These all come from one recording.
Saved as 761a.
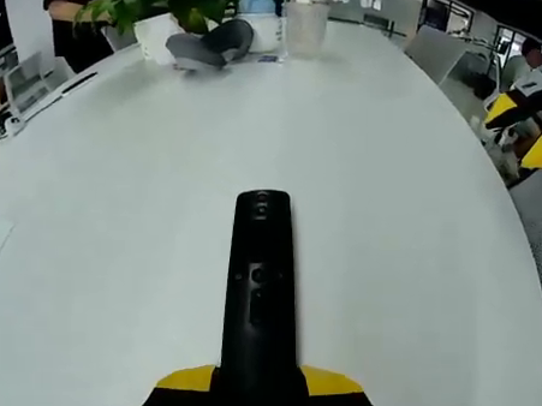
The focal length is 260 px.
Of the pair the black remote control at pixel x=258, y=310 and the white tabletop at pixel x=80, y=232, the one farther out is the white tabletop.
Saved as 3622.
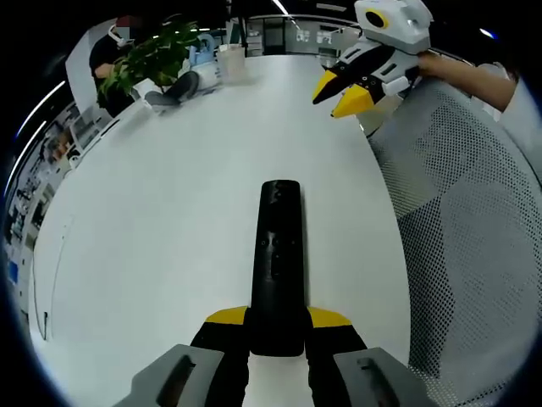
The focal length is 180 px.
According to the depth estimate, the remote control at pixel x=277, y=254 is one hundred nineteen millimetres from the camera.
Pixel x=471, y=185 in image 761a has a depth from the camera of two hundred seventeen millimetres.
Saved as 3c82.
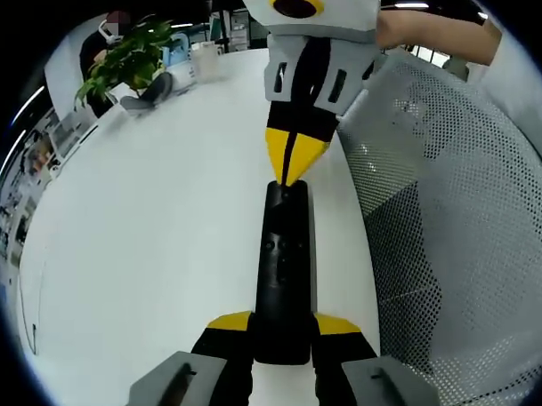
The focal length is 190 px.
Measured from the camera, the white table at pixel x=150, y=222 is one hundred seventy-six millimetres away.
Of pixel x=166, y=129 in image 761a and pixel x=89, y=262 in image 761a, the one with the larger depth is pixel x=166, y=129 in image 761a.
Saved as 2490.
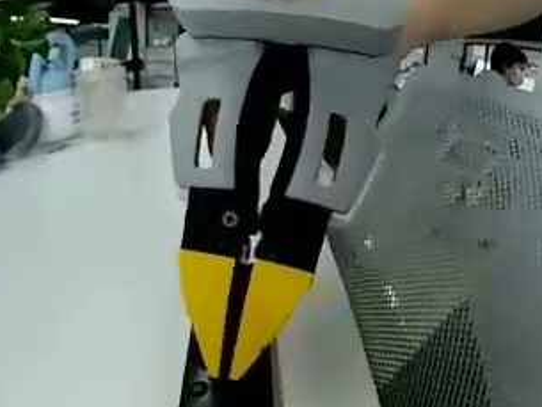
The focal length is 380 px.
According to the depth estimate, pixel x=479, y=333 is one hundred eighty-two millimetres from the camera.
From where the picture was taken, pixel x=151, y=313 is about one hundred ninety-three millimetres away.
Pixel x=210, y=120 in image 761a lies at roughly two hundred seventy-six millimetres from the camera.
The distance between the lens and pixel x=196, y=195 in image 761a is one hundred ninety-five millimetres.
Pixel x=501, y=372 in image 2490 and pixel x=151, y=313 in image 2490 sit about one hundred ninety-seven millimetres from each other.
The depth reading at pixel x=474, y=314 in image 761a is one hundred twenty-five millimetres.
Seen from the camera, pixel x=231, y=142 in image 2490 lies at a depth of one hundred twenty-nine millimetres.
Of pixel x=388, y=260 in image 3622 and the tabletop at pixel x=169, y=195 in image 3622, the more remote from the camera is the tabletop at pixel x=169, y=195 in image 3622.
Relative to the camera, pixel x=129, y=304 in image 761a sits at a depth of one hundred thirty-three millimetres.
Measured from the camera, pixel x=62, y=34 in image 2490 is five hundred fifty-three millimetres away.
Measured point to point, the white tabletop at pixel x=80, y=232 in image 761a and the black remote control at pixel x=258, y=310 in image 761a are one hundred seventy-one millimetres apart.
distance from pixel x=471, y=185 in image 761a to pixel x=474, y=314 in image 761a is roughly one hundred fifty-five millimetres
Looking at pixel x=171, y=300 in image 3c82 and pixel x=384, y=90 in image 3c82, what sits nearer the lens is pixel x=171, y=300 in image 3c82.
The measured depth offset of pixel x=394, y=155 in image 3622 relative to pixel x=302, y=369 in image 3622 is one hundred six millimetres.
